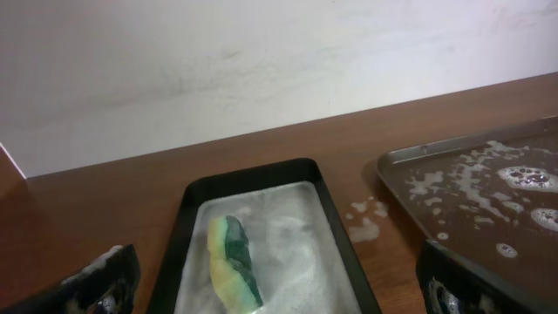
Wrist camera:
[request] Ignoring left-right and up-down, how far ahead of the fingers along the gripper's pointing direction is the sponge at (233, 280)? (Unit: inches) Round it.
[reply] 4 inches
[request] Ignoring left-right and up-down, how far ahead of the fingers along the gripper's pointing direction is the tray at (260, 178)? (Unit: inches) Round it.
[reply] 12 inches
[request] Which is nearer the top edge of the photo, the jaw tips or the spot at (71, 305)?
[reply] the jaw tips
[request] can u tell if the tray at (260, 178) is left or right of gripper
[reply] left
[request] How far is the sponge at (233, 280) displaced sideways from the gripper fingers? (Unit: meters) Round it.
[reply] left 0.04 meters
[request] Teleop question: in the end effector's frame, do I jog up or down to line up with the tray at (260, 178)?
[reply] down
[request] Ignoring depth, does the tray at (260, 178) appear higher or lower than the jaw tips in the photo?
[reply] higher
